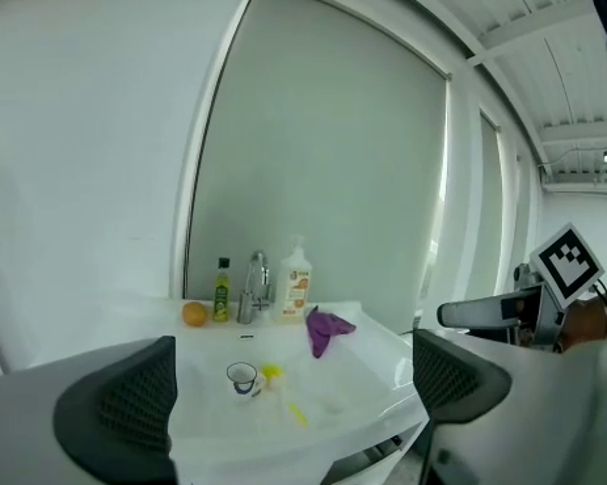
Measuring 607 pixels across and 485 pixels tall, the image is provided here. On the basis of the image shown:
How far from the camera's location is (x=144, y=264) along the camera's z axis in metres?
0.524

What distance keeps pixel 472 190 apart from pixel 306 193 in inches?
48.51

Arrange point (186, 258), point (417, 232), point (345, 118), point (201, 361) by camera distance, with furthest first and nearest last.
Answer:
point (417, 232)
point (345, 118)
point (186, 258)
point (201, 361)

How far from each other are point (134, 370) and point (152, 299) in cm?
65.7

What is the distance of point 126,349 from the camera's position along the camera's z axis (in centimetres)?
6.6

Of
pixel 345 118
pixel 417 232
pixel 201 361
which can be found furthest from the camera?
pixel 417 232

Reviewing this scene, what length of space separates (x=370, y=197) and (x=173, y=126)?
88.9 cm

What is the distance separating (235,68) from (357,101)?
0.611 m

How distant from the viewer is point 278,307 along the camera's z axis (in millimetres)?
643

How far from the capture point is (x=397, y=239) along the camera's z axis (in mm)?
1077

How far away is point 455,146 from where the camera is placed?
3.960ft

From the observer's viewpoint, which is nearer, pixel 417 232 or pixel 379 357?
pixel 379 357

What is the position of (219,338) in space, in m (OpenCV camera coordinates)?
(-0.252, 0.295, 0.535)

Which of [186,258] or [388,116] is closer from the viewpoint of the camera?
[186,258]

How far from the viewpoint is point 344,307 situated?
2.747ft

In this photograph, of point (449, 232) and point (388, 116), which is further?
point (449, 232)

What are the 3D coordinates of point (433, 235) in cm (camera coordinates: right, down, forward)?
(87.7, -4.9, 122.0)

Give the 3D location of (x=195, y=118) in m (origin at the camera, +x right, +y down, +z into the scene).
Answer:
(-0.349, -0.413, 0.538)

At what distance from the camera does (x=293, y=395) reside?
50.2 centimetres

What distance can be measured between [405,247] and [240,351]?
1027mm

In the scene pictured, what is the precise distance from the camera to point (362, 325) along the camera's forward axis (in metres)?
0.749

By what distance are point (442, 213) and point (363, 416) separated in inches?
55.69

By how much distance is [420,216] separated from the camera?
1144mm
